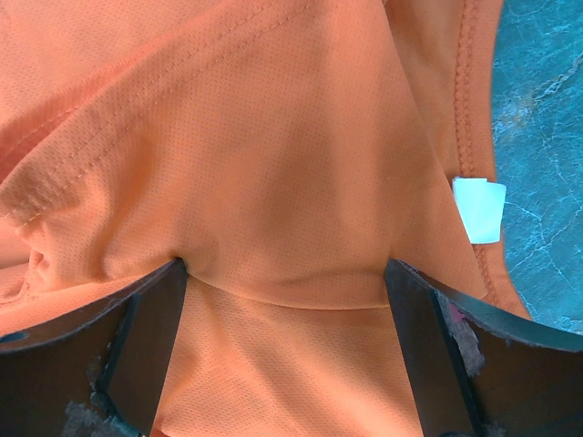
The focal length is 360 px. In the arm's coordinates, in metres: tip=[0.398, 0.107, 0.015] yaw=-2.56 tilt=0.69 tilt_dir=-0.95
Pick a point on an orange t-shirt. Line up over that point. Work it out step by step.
Orange t-shirt: pixel (278, 145)
Spot straight below the gripper: (285, 269)
Error right in the picture ≈ -0.002 m
Error up in the picture ≈ 0.050 m
Picture right, in the arm's axes = (cos(yaw), sin(yaw)) = (cos(-2.56), sin(-2.56)) = (-0.836, -0.549)
Picture up, in the arm's axes = (-sin(yaw), cos(yaw)) = (0.549, -0.836)
Move = error right * picture right + error up * picture up = -0.002 * (-0.836, -0.549) + 0.050 * (0.549, -0.836) = (0.029, -0.041) m
Goal = tip + move = (0.398, 0.107) + (0.029, -0.041) = (0.427, 0.066) m
Distance to move = sqrt(0.029^2 + (-0.041)^2) = 0.050 m
Lined up to begin with (within 0.02 m)? 0.050 >= 0.02, so no
